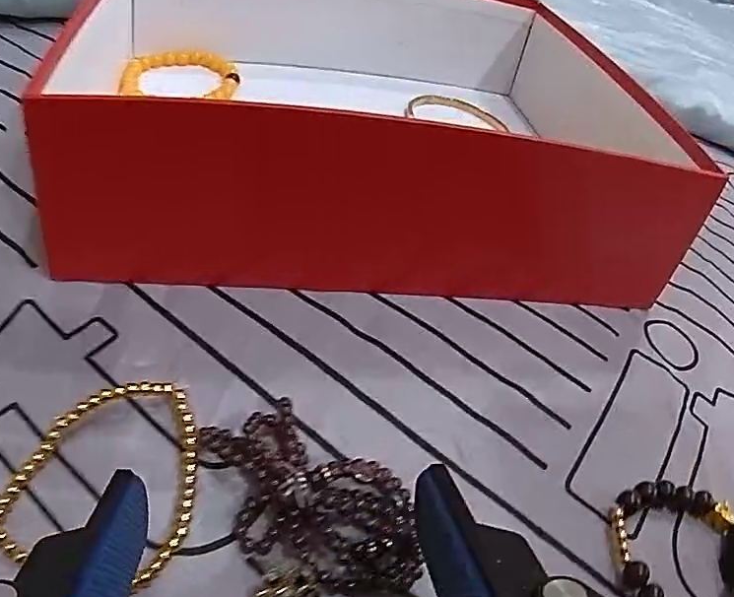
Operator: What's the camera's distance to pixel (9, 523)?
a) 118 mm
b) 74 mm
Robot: a
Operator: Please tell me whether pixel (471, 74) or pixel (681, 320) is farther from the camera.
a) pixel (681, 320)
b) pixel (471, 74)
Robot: b
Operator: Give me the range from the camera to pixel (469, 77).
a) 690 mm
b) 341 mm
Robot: b
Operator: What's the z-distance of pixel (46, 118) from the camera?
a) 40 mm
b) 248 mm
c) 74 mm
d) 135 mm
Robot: d
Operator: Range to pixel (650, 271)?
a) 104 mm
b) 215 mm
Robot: b
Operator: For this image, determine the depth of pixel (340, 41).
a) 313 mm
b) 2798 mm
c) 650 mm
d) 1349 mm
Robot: a
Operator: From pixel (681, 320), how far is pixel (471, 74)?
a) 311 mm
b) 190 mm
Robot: b
